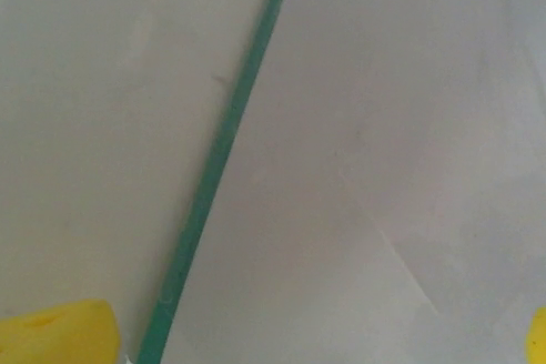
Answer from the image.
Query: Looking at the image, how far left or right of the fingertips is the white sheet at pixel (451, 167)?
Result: right by 41 millimeters
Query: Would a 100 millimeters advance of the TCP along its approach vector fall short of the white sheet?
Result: no
